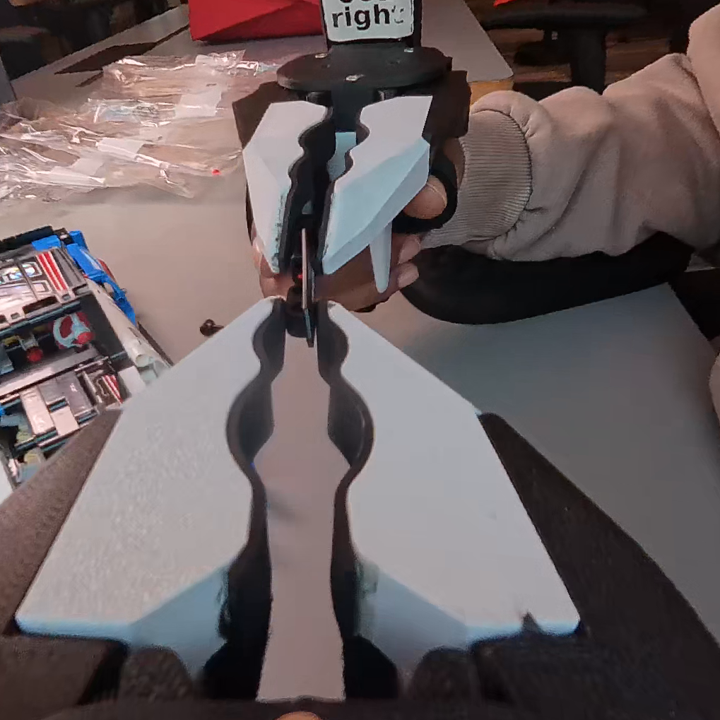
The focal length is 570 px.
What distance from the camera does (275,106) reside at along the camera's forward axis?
0.225 m

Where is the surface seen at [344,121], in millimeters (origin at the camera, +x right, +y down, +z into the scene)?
(-9, -100, 238)

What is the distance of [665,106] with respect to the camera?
0.352 metres

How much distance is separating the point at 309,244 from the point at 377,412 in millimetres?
78

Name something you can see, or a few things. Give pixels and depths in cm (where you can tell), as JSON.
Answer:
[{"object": "partly built lego car", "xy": [22, 364]}, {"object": "grey table", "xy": [543, 415], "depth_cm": 28.2}]

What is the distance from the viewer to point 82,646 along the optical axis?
0.059 m

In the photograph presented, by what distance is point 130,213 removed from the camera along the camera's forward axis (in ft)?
1.653

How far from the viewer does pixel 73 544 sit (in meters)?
0.069

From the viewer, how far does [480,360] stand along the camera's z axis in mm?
317

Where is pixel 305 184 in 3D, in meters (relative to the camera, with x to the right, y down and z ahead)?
(-0.020, -0.059, 0.188)

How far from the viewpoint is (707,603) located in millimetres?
209

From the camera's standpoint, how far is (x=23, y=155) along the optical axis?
538mm
